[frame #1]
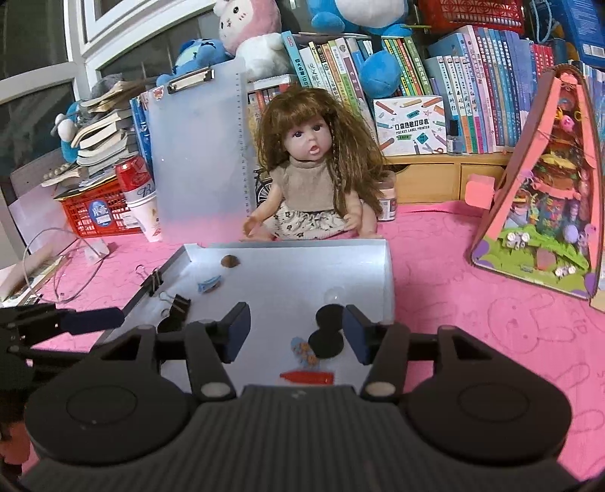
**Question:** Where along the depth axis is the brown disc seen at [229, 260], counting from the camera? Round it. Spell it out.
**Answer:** Fifteen inches

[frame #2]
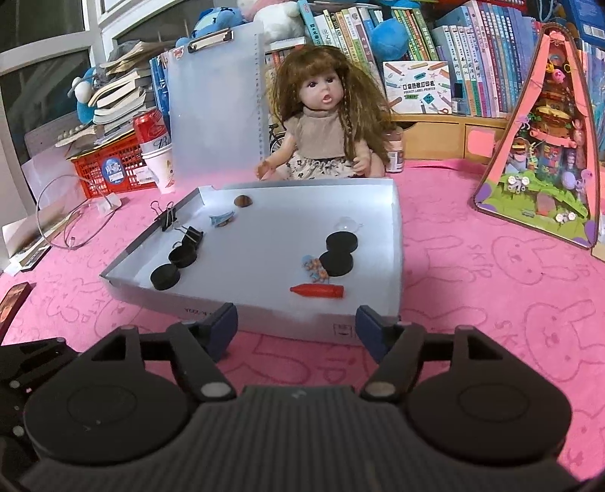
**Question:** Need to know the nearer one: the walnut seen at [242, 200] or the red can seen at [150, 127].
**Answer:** The walnut

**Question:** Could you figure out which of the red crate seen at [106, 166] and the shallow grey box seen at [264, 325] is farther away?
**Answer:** The red crate

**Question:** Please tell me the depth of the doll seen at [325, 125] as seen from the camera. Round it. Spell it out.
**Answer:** Sixteen inches

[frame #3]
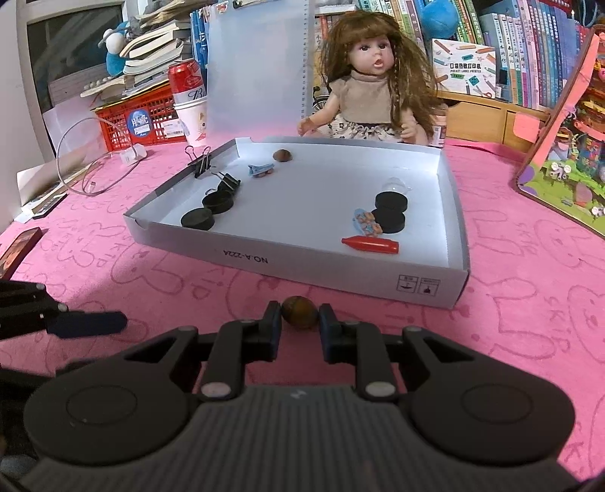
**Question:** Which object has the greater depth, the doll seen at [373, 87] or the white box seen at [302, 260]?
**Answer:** The doll

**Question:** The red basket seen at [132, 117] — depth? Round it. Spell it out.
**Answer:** Twenty-four inches

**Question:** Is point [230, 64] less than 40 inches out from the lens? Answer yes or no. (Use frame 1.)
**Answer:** Yes

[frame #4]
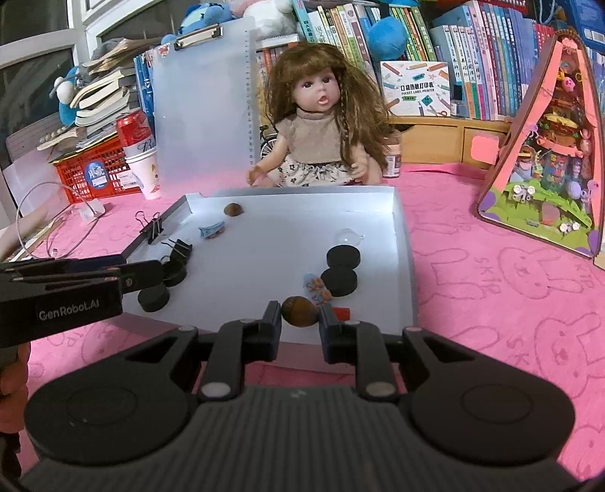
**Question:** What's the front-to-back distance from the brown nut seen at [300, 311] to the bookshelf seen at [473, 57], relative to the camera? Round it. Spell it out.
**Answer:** Seven inches

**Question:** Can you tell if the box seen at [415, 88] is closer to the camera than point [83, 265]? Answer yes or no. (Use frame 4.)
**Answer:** No

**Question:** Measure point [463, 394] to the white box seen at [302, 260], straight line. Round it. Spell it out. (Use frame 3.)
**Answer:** Six inches

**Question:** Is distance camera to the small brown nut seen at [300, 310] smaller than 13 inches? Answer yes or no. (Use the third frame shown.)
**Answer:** Yes

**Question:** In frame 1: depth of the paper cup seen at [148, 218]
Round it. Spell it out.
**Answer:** Twenty inches

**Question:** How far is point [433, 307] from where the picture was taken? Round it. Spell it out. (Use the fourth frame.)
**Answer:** Eight inches

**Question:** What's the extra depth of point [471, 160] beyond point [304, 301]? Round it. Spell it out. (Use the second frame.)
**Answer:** Seven inches

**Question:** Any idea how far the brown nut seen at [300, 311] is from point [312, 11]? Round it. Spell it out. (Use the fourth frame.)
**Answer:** Twenty inches

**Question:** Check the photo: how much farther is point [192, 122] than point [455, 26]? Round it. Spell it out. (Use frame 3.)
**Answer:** Seven inches

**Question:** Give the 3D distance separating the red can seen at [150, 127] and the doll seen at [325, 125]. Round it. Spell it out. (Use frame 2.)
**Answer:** Thirteen inches

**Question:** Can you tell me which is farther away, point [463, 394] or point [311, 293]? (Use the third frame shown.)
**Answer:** Point [311, 293]

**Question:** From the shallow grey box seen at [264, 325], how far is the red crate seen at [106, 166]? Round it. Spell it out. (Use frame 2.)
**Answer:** Twenty-eight inches

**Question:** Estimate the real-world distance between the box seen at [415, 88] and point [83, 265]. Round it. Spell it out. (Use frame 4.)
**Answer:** Twenty inches

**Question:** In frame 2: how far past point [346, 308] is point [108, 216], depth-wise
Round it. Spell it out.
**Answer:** Eleven inches

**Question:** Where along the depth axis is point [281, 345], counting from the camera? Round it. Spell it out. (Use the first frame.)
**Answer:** Ten inches

